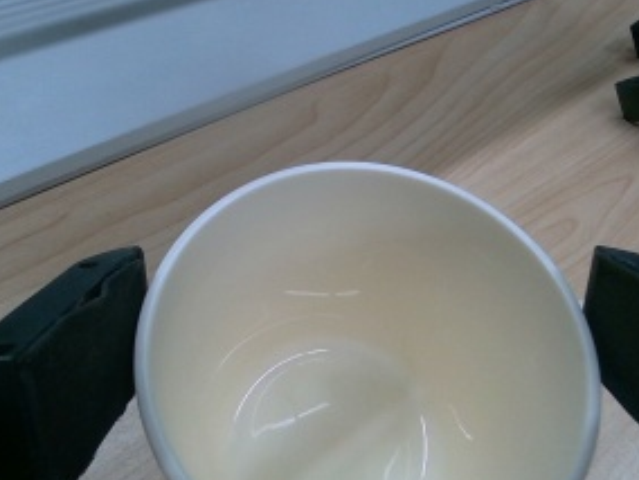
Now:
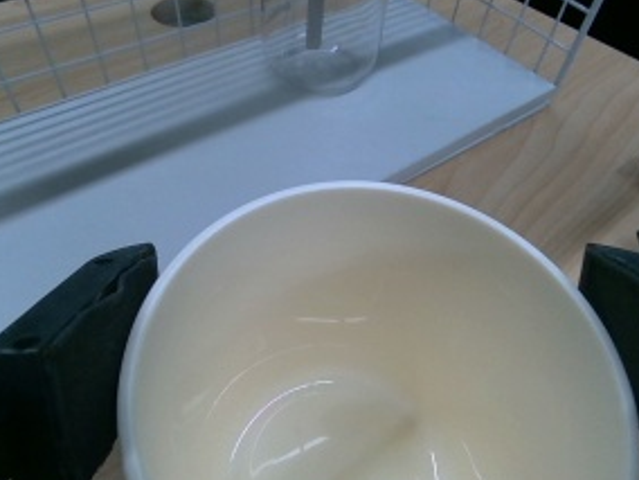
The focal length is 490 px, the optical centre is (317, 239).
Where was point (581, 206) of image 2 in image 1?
[568, 72]
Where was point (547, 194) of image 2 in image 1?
[537, 62]
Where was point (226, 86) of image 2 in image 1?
out of view
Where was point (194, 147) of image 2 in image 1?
[210, 3]
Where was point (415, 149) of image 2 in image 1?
[414, 14]
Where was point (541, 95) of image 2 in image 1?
out of view
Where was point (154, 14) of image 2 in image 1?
out of view
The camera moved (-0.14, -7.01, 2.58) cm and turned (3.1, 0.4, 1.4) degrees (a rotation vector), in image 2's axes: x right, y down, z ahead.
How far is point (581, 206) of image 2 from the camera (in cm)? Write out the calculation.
Same point in image 1: (568, 72)
Lens distortion: small
With the camera's turn undone = (568, 72) rotated by (-3.1, -0.4, -1.4) degrees = (556, 96)
Disparity in y = 96 - 206 = -110 px
Pixels from centre = 96 - 239 = -143 px
Depth = (focal length * move down - pixels from centre * move ahead) / disparity = (490 * (-7.01) - (-143) * 2.58) / (-110) = (-3434.9 - (-368.94)) / (-110) = -3065.96 / (-110) = 27.9 cm
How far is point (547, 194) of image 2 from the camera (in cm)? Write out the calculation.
Same point in image 1: (537, 62)
Lens distortion: small
With the camera's turn undone = (537, 62) rotated by (-3.1, -0.4, -1.4) degrees = (525, 87)
Disparity in y = 87 - 194 = -107 px
Pixels from centre = 87 - 239 = -152 px
Depth = (focal length * move down - pixels from centre * move ahead) / disparity = (490 * (-7.01) - (-152) * 2.58) / (-107) = (-3434.9 - (-392.16)) / (-107) = -3042.74 / (-107) = 28.4 cm
